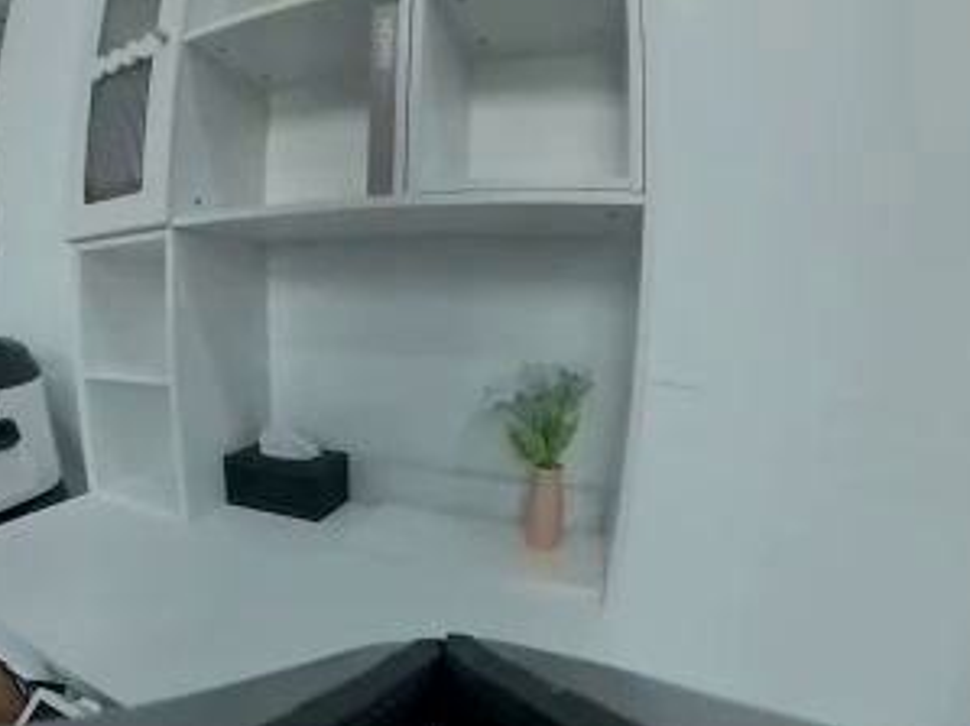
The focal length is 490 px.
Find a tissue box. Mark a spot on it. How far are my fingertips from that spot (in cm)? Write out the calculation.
Where the fingertips would meet: pixel (414, 636), depth ≈ 10.7 cm
Tissue box: pixel (290, 481), depth ≈ 82.9 cm
Forward = object depth - fingertip depth = 82.9 - 10.7 = 72.2 cm
Right of the fingertips ≈ -26.4 cm
Down from the fingertips ≈ 7.9 cm
Total distance = √(forward² + right² + down²) = √(72.2² + (-26.4)² + 7.9²) = 77.3 cm
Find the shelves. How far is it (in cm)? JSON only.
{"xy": [387, 8], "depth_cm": 54.0}
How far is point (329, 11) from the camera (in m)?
0.590
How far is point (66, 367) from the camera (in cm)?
119.1
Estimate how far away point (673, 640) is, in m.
0.802
